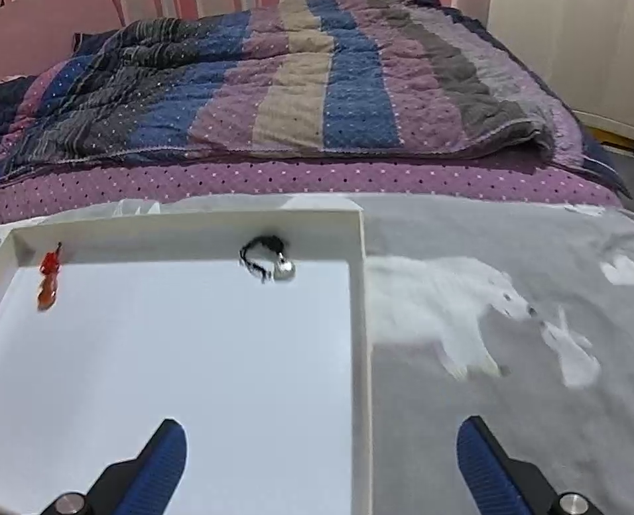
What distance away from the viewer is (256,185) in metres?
0.863

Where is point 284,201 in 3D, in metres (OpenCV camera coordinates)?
(-0.029, -0.051, 0.366)

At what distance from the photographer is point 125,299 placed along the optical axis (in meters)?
0.293

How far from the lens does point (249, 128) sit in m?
0.917

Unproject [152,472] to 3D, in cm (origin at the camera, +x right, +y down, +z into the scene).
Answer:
(-3.9, 4.9, 8.0)

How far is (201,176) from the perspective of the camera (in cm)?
88.9

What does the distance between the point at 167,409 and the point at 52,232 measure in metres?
0.210

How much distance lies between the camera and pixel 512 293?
0.283 metres

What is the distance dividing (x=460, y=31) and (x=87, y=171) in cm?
159.2

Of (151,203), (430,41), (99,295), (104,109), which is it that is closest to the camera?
(99,295)

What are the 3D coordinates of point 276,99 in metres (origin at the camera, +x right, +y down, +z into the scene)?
(-0.103, -0.412, 1.004)

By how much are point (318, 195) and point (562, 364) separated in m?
0.250

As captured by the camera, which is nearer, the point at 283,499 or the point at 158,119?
the point at 283,499

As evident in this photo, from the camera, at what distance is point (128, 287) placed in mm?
301

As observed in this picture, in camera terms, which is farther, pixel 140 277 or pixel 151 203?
pixel 151 203

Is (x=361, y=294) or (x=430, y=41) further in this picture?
(x=430, y=41)

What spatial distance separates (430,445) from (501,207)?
239 mm

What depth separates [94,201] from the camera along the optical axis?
34.93 inches

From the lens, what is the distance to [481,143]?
0.833m

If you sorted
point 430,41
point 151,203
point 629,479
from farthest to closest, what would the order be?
point 430,41 > point 151,203 > point 629,479

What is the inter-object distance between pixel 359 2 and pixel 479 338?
2.246 meters

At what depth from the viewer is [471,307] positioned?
275mm

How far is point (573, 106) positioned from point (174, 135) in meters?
2.179
